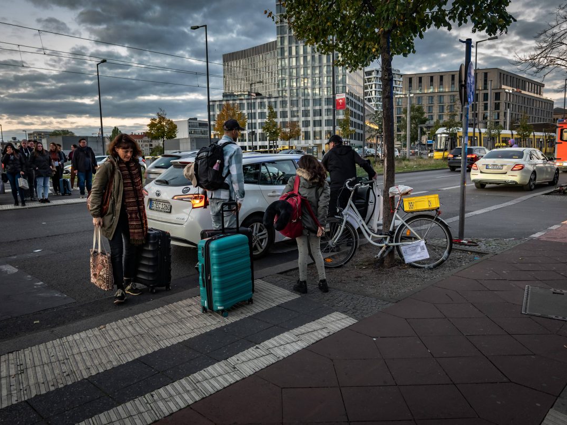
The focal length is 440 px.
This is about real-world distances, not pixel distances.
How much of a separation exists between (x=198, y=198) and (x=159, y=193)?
813mm

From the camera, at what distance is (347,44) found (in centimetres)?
707

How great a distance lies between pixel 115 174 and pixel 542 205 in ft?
38.6

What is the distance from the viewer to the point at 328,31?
22.4ft

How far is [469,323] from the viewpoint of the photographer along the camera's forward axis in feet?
13.3

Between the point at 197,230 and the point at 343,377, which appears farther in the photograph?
the point at 197,230

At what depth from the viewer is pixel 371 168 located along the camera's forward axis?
22.4ft

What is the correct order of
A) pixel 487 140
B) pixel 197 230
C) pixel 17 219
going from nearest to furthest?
pixel 197 230, pixel 17 219, pixel 487 140

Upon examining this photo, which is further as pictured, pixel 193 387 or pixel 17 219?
pixel 17 219

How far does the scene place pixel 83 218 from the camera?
434 inches

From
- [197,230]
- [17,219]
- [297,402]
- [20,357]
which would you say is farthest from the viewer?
[17,219]

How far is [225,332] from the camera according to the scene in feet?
12.9

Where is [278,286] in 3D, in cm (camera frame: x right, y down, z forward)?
(-6, 88, 527)

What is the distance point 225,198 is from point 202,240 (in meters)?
1.07

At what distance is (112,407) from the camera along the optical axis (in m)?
2.82

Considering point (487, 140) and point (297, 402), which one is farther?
point (487, 140)

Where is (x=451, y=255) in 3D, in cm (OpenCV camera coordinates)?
(253, 64, 663)

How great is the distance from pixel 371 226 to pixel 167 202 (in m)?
3.25

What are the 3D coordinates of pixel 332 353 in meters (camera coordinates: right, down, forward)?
(0.39, 1.12, 3.51)

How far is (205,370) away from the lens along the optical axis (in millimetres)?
3279

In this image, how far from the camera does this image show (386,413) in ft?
8.90

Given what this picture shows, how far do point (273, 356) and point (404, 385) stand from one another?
101 centimetres

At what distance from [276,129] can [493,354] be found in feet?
245
